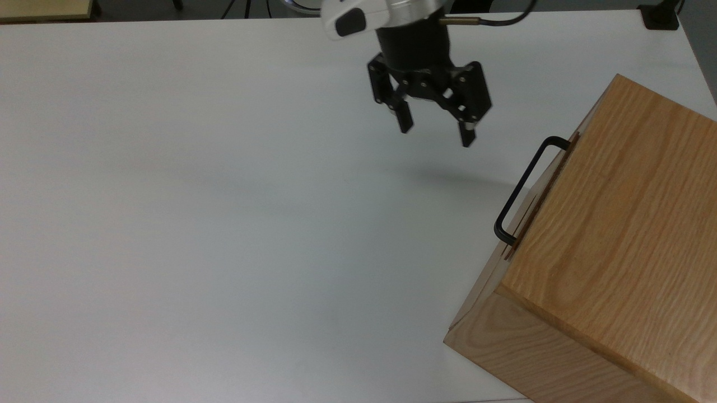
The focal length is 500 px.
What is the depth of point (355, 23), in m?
0.493
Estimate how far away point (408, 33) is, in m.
0.501
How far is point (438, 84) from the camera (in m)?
0.552
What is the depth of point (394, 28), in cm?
52.3
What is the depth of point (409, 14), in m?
0.482
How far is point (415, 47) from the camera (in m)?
0.512
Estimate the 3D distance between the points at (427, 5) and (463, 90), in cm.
10.0
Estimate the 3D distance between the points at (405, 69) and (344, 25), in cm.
8.1
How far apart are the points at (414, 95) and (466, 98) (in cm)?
7.3
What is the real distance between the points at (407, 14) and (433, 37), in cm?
4.3
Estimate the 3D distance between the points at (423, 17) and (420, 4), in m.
0.023
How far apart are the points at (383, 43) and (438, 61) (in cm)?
6.1
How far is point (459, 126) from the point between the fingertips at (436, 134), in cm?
5.6
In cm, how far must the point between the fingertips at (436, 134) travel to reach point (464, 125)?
5.8
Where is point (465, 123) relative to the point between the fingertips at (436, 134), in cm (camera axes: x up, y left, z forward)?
0.4, -2.4, -5.5
